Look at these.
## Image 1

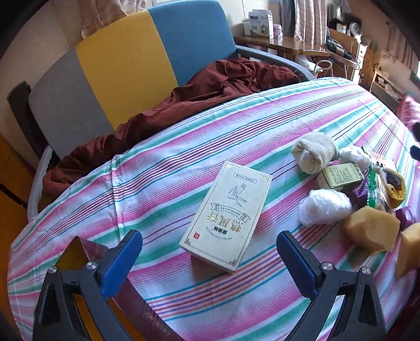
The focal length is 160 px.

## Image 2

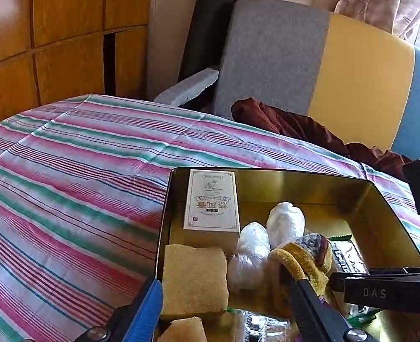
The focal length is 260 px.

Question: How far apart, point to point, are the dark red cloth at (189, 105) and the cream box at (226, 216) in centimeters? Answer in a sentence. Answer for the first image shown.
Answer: The dark red cloth at (189, 105) and the cream box at (226, 216) are 26.5 cm apart.

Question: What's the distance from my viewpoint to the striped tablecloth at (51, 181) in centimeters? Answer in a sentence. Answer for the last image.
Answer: Along the camera's viewing axis, the striped tablecloth at (51, 181) is 34.4 cm out.

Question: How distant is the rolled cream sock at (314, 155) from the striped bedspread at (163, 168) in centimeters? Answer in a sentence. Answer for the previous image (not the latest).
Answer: Going straight from the striped bedspread at (163, 168) to the rolled cream sock at (314, 155) covers 21.1 cm.

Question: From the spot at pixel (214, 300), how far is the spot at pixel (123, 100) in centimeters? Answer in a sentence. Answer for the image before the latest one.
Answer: A straight line from the spot at pixel (214, 300) to the spot at pixel (123, 100) would be 79.7 cm long.

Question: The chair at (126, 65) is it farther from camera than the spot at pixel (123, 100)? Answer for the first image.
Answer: no

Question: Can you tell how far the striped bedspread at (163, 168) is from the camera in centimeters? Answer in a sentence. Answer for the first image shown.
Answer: Seen from the camera, the striped bedspread at (163, 168) lies at a depth of 23.8 cm.

